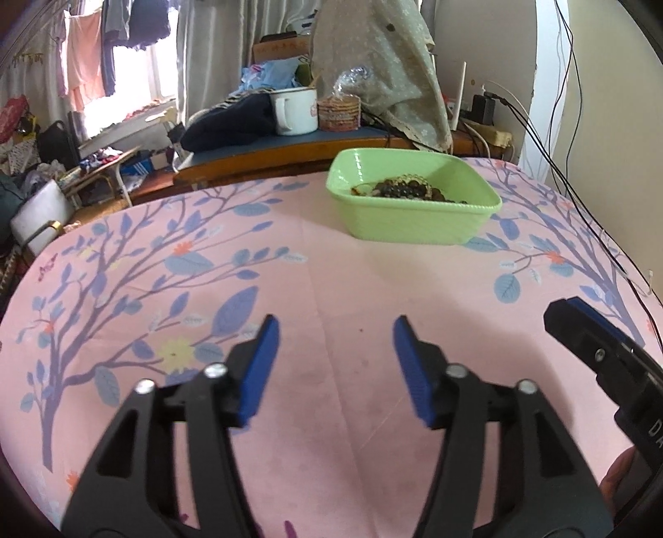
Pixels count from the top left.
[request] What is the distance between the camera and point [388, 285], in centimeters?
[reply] 20.2 centimeters
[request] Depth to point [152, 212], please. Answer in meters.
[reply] 0.312 meters
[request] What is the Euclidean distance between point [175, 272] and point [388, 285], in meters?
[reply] 0.204 meters
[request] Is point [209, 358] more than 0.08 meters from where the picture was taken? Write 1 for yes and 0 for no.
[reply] 1
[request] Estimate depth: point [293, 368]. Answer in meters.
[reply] 0.151 meters
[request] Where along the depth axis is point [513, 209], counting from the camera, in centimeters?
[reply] 29.7 centimeters
